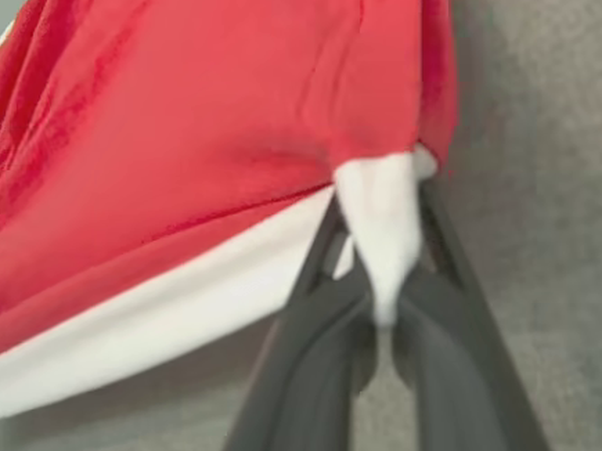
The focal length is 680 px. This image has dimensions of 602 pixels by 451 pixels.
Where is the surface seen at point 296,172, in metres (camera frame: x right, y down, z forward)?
(0.000, -0.012, 0.156)

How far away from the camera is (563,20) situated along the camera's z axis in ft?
0.389

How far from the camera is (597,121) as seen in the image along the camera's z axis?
0.365ft

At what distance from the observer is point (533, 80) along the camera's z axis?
122mm

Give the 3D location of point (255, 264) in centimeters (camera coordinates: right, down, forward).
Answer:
(-0.9, 0.8, 15.3)

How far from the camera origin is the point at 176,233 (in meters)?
0.185

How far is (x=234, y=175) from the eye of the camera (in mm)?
174

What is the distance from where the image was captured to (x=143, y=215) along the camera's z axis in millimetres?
199

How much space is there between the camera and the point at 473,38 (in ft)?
0.448

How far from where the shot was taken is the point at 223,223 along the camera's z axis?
0.557 ft

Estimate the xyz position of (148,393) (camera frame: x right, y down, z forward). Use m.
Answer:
(-0.045, 0.050, 0.221)

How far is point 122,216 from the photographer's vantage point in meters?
0.207

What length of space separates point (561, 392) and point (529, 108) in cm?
5.0
